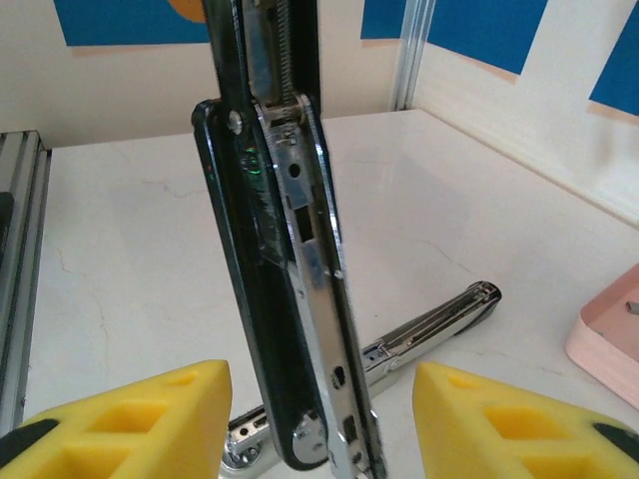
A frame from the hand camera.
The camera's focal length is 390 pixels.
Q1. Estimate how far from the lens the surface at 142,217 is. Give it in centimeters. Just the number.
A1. 47

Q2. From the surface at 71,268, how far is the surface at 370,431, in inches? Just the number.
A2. 15

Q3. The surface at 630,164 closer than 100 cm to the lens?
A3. Yes.

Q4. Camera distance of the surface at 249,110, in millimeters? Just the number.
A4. 97

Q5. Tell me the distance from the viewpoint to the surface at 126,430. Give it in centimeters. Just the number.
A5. 7

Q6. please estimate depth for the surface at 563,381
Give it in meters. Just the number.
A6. 0.33

